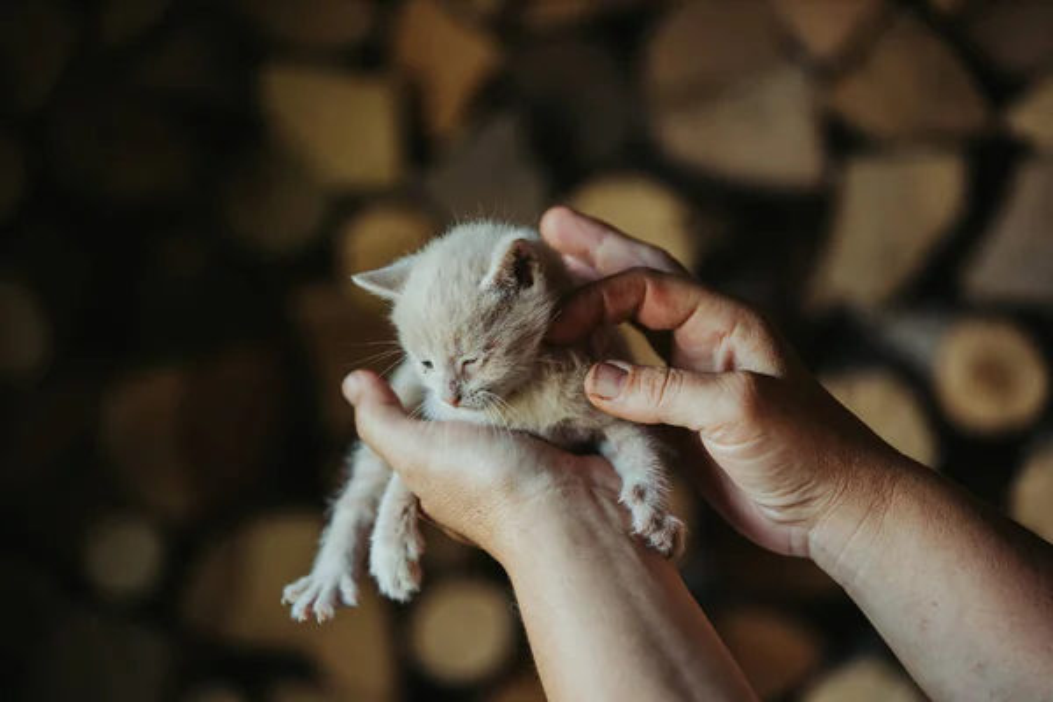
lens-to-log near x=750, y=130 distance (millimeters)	1103
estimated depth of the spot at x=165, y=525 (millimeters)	1090
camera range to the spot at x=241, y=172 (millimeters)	1153
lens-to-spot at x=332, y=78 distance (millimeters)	1135
